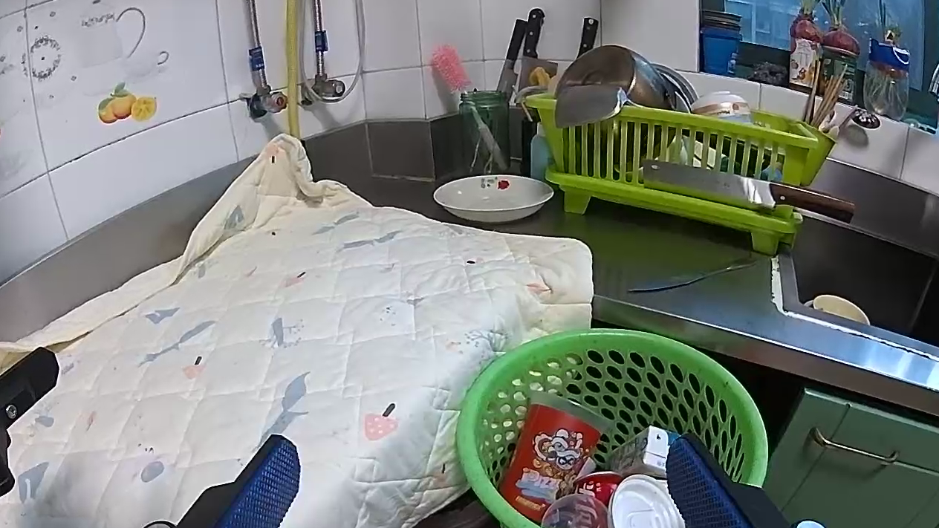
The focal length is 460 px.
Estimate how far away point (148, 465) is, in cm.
27.6
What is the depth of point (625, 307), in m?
0.466
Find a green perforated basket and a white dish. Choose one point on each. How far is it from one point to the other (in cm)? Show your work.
Green perforated basket: pixel (630, 370), depth ≈ 47.3 cm
White dish: pixel (491, 197), depth ≈ 73.2 cm
Difference across the image ≈ 28.7 cm
Depth difference = 73.2 - 47.3 = 25.9 cm
Straight-line distance = sqrt(difference across the image^2 + depth difference^2) = sqrt(28.7^2 + 25.9^2) = 38.7 cm
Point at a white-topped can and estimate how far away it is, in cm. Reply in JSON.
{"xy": [644, 523], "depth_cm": 35.1}
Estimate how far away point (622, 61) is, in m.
0.561
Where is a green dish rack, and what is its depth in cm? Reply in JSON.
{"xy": [682, 155], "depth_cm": 55.0}
